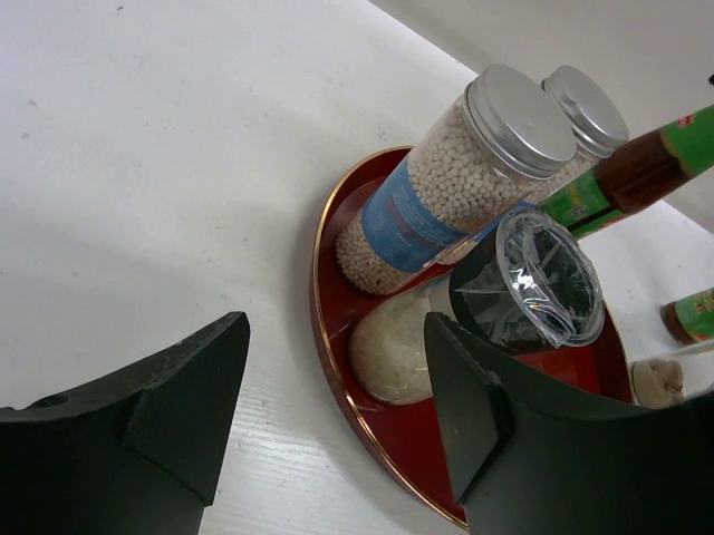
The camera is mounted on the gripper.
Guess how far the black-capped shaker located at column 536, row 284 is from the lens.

Looks like 16.7cm.

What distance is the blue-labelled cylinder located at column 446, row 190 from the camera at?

21.2cm from the camera.

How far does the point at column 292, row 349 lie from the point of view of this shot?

The camera is 25.7cm from the point at column 292, row 349.

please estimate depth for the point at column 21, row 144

It's 23.2cm away.

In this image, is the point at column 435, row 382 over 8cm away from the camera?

Yes

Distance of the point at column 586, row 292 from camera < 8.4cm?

No

